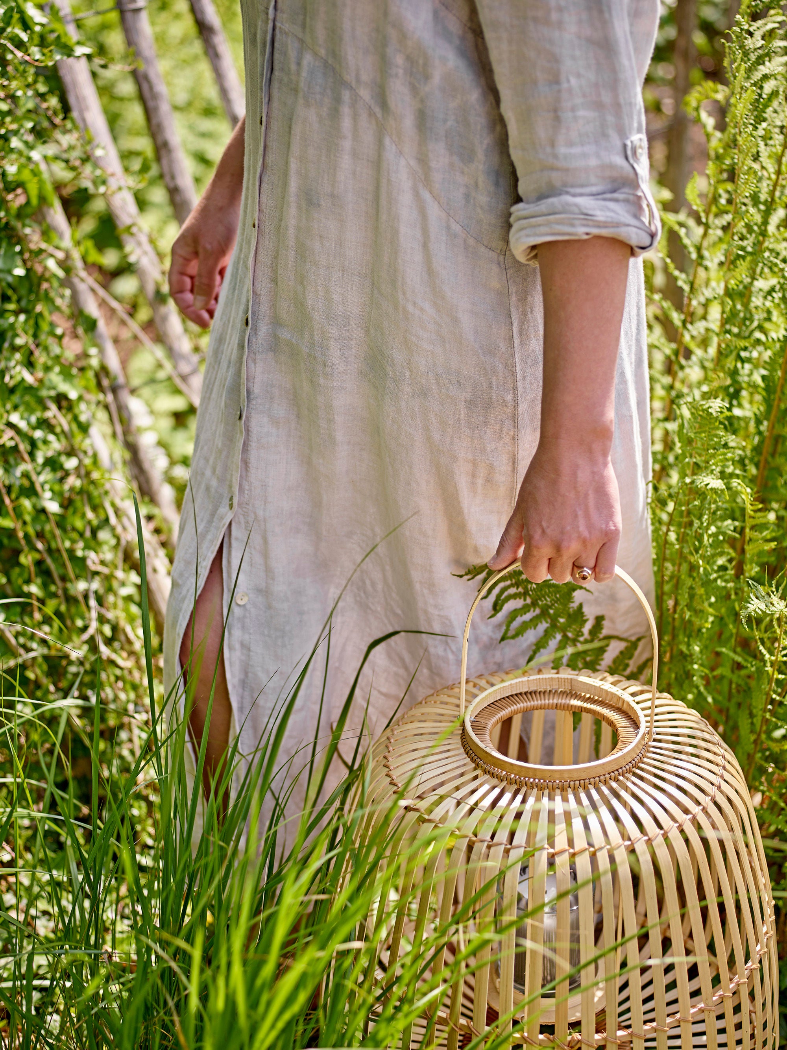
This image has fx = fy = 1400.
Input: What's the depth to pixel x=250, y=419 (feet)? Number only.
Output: 4.7
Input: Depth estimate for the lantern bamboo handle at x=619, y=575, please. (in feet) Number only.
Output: 4.6
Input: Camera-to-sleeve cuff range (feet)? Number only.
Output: 3.9
